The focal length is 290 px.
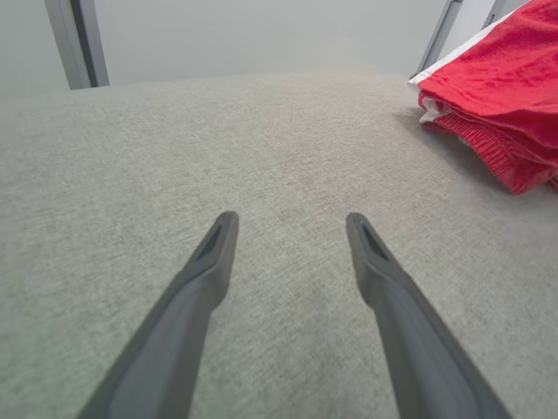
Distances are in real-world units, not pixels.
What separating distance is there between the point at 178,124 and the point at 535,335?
244 mm

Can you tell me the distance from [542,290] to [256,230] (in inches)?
6.18

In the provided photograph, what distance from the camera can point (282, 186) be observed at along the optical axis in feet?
0.55

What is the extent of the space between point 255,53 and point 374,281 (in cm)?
67.4

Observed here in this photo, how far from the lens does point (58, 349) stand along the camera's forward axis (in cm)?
9.5

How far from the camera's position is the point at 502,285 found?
13.9 cm

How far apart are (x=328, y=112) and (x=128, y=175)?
0.18 meters

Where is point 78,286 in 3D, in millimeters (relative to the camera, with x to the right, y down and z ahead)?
(-74, 29, 111)

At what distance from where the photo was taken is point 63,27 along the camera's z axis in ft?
1.44

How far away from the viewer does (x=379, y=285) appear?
74 millimetres

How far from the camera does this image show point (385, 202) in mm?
170

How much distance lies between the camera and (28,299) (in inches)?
4.14

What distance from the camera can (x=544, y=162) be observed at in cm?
18.5

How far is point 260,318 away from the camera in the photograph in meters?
0.11

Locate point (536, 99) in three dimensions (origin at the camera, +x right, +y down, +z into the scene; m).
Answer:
(0.189, -0.081, 0.187)

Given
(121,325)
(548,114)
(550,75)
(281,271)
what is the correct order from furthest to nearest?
(550,75) > (548,114) > (281,271) > (121,325)

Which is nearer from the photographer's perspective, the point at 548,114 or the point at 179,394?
the point at 179,394

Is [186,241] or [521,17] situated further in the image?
[521,17]

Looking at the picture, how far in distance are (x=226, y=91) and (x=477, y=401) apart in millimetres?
288

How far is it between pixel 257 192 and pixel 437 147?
0.18 meters

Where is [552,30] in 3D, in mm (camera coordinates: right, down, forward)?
(218, -143, 195)

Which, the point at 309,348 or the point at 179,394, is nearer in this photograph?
the point at 179,394

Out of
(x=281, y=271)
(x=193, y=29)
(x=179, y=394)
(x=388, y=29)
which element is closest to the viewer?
(x=179, y=394)
